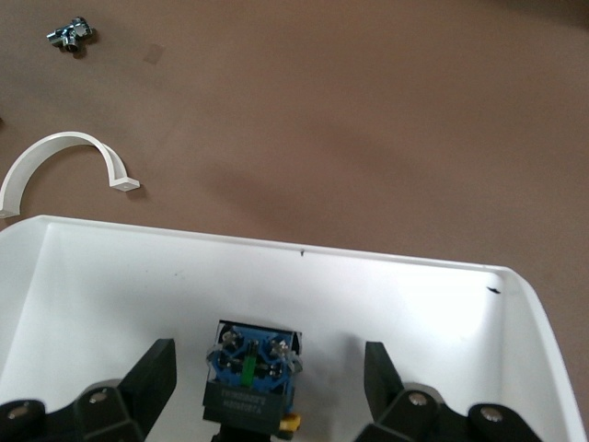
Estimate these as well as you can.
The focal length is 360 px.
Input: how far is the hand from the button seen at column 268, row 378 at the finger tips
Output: 2.0 centimetres
